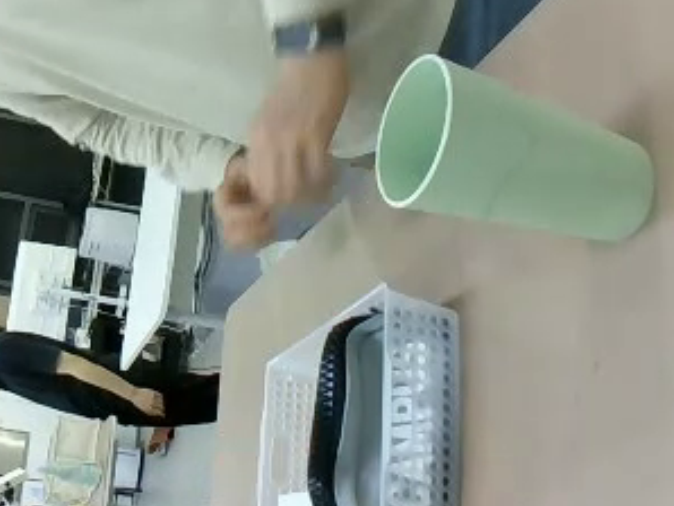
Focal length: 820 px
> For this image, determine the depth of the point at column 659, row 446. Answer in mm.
About 440 mm.
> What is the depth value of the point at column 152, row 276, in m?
Approximately 2.233 m.
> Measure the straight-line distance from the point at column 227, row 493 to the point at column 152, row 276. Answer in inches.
Estimated: 45.3 in.
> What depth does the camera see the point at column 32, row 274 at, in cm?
The camera is 517.7 cm from the point at column 32, row 274.
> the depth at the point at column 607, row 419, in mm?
The depth is 487 mm.
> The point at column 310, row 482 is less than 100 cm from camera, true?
Yes
